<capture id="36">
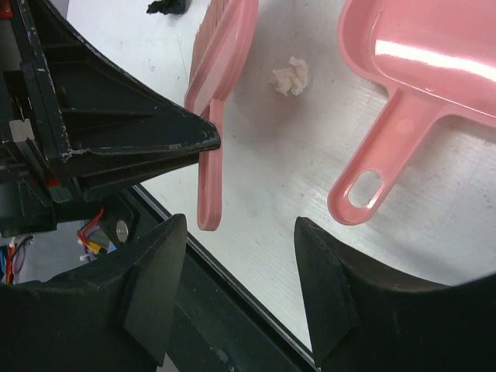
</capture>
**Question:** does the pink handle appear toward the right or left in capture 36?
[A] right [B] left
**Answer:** A

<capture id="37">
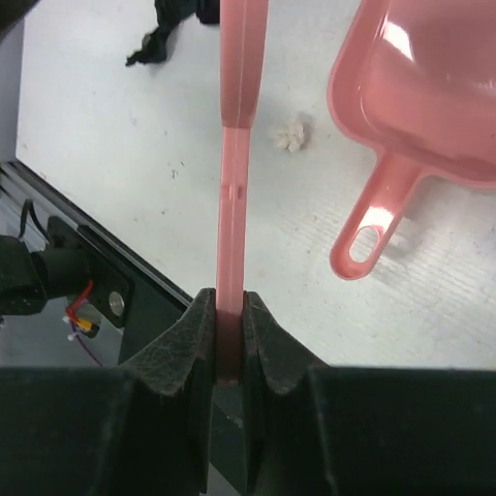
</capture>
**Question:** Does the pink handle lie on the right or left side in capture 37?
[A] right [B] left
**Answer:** A

